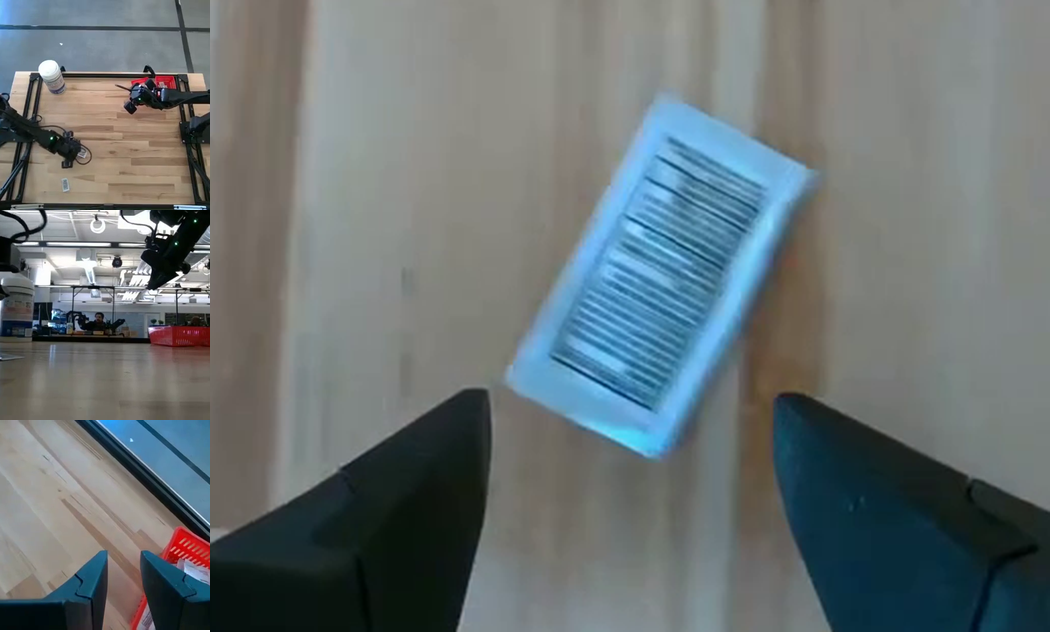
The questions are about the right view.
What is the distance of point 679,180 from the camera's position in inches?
4.96

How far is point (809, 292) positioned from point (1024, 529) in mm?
67

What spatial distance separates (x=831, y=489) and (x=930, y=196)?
7.1 centimetres

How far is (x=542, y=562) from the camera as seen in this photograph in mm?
123

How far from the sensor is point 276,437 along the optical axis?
0.391 ft

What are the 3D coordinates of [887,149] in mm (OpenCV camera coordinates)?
(50, -32, 132)

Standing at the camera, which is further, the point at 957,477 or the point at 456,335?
the point at 456,335

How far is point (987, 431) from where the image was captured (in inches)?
5.15

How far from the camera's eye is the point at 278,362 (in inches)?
4.72

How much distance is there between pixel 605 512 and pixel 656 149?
69mm

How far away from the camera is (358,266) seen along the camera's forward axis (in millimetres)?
122

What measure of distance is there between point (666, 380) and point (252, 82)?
98 mm

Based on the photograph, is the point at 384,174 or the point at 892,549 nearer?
the point at 892,549

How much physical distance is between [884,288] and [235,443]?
127 millimetres

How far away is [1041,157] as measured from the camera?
134 millimetres

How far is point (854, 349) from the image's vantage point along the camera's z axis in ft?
0.424

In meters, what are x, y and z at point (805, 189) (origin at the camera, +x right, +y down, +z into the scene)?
(0.033, -0.024, 0.130)

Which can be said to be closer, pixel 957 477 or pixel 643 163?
pixel 957 477

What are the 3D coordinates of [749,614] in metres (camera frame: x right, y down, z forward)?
(0.022, 0.056, 0.125)

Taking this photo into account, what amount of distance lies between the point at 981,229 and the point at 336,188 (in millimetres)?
125

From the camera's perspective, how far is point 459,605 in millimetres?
90
